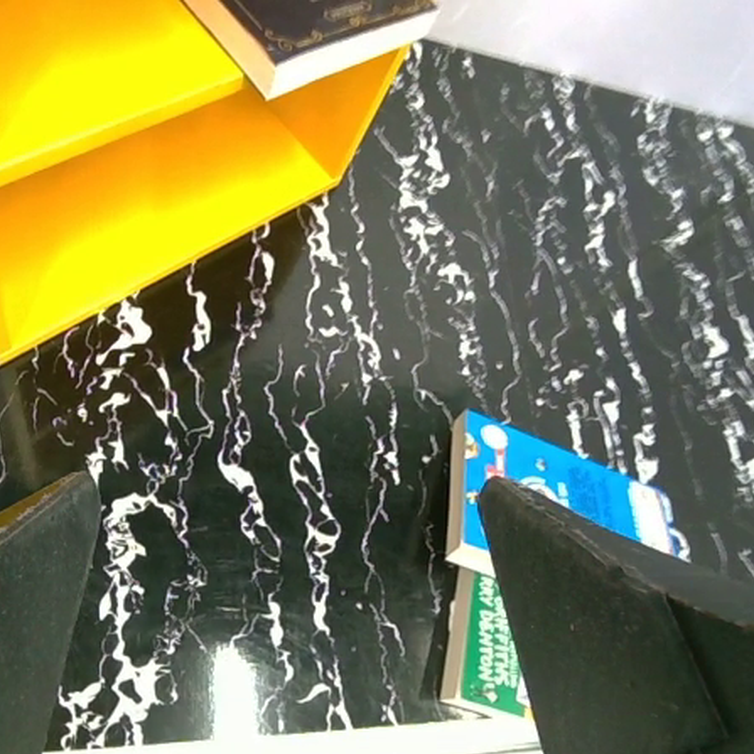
Q1. The blue book at pixel (491, 447) - right of the hand or not?
A1. yes

Q2. What side-to-side motion aligns the claw with the dark book at pixel (289, 43)?
A2. left: 0.8 centimetres

Q3. Is the gripper going to be short of the blue book at pixel (491, 447) even after moving 10 centimetres in the direction it points?
A3. yes

Q4. Quick check: fingertips to the dark book at pixel (289, 43), along the approach axis, how far?
A4. around 30.2 centimetres

